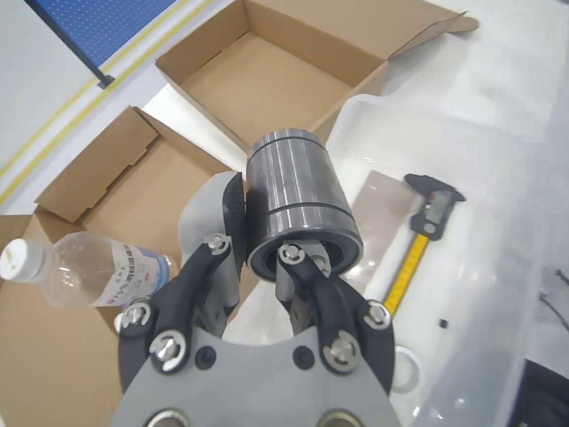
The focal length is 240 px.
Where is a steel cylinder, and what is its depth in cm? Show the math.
Pixel: (295, 183)
Edges: (245, 208), (346, 198)
Span in the image = sqrt((346 - 245)^2 + (208 - 198)^2) = 101 px
Actual span ≈ 4.8 cm
Depth = focal length * actual span / span in the image = 240 * 4.8 / 101 = 11.4 cm
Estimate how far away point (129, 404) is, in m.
0.050
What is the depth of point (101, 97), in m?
1.846
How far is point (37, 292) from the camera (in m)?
0.298
